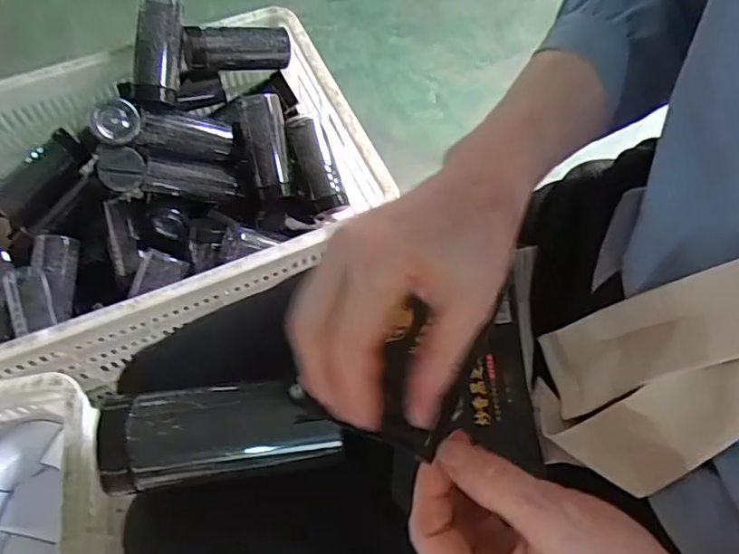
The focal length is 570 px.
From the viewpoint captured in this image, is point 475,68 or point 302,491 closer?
point 302,491

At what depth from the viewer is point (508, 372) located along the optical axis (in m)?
0.393

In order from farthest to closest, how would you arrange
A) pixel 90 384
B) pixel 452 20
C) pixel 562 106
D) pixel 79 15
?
pixel 452 20, pixel 79 15, pixel 90 384, pixel 562 106

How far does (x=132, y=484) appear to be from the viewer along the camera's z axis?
361mm

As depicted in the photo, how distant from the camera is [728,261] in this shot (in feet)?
0.861

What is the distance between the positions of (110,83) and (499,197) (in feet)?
2.532

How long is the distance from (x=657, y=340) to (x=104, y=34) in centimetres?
134.4

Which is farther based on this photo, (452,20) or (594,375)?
(452,20)

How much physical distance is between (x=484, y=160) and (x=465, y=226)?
44 millimetres

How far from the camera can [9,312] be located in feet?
2.518

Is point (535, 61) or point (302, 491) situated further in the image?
point (302, 491)

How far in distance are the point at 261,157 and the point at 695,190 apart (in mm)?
683

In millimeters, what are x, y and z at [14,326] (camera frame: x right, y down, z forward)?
(-479, 67, 765)

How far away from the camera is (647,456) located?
0.314 m

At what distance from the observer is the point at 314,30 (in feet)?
4.461

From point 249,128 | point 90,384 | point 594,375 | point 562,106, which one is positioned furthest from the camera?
point 249,128

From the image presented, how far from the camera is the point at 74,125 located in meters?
0.877

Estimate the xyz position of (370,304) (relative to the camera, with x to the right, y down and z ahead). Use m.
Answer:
(0.001, 0.012, 0.249)

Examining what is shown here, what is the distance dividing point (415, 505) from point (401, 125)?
3.420 ft

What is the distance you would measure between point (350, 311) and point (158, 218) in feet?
2.149

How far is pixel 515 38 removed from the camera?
139.8 cm

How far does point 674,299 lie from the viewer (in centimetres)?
29.1

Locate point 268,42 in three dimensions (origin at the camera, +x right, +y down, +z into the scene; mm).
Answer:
(-153, -355, 858)
